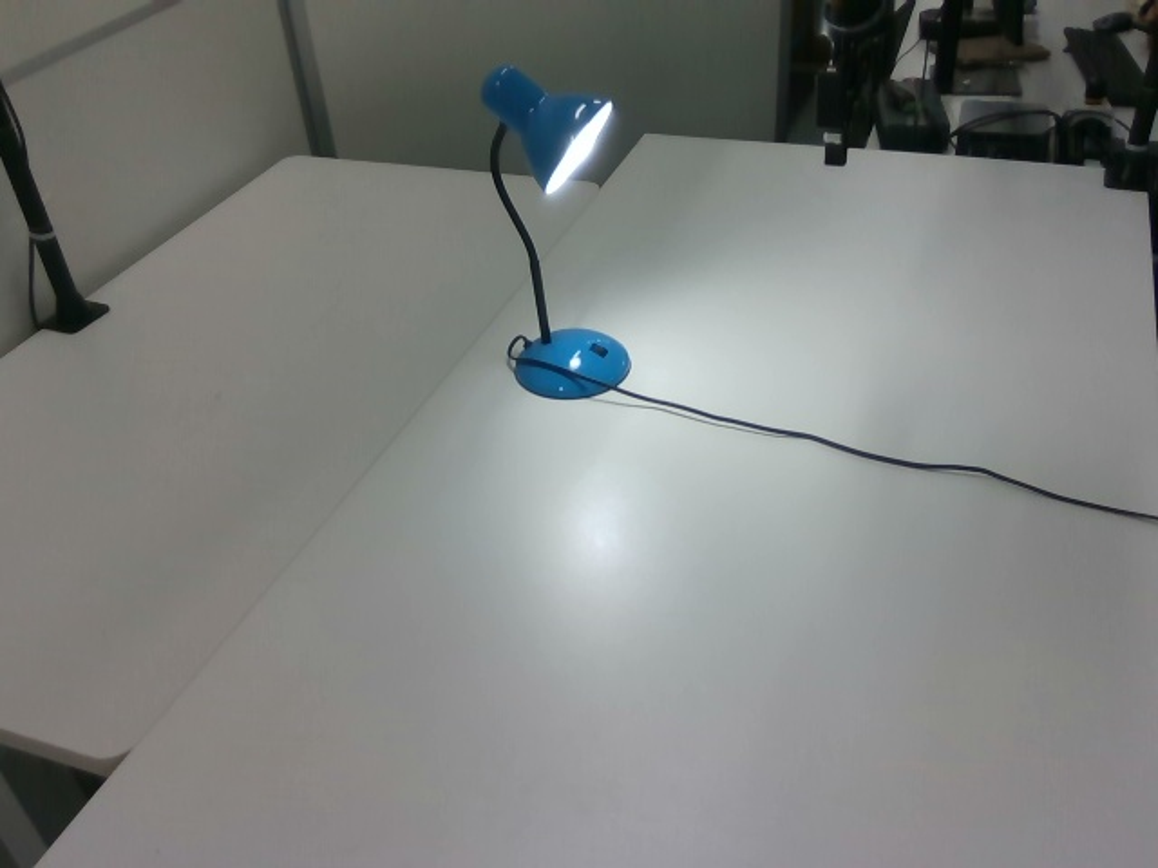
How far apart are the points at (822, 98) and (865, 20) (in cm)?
7.8
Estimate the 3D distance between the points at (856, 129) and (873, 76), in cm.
6.4
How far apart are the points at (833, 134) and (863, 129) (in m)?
0.081
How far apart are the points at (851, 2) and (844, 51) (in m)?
0.045
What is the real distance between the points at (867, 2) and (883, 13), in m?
0.023
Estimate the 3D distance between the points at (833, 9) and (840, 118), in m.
0.099
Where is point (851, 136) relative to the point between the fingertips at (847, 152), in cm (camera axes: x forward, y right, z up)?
2.3, 0.9, 2.3
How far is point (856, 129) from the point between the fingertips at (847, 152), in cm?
3.5
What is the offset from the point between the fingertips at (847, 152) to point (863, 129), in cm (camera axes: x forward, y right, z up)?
1.2, 2.0, 2.8
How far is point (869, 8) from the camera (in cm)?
102.4
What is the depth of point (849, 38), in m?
1.040
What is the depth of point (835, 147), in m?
1.094
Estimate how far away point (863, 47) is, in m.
1.077
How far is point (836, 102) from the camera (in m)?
1.048
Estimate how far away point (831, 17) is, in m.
1.038
